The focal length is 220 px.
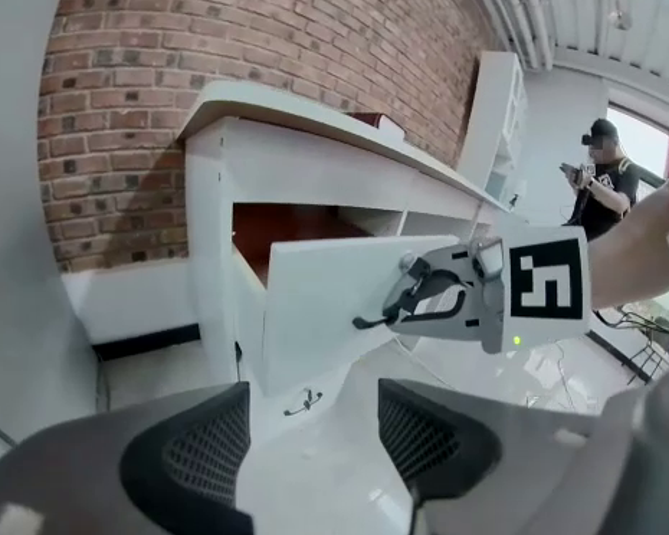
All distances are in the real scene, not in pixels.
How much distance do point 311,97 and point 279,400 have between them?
0.963 m

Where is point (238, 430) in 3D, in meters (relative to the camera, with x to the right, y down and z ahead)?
(-0.041, 0.070, 0.074)

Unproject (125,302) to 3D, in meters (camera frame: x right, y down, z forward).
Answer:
(-0.703, 0.113, 0.546)

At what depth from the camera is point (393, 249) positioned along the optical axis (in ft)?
0.702

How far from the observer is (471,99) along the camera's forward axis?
4.511 feet

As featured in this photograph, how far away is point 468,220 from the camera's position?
0.741 meters

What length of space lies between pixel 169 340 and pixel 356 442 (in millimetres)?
789

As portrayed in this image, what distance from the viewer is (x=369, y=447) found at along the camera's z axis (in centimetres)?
55.3

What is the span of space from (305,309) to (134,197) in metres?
0.689

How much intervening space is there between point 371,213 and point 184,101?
62.4 centimetres

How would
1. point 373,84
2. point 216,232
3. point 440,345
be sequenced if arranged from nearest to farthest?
point 216,232, point 373,84, point 440,345

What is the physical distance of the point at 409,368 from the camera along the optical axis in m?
0.892

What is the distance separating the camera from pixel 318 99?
2.346 ft

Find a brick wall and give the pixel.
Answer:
[222, 16]

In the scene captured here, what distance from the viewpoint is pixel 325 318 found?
0.667ft

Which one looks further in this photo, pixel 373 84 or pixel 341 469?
pixel 373 84

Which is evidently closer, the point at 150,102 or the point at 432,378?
the point at 150,102

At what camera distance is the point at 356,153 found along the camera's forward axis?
0.262 meters
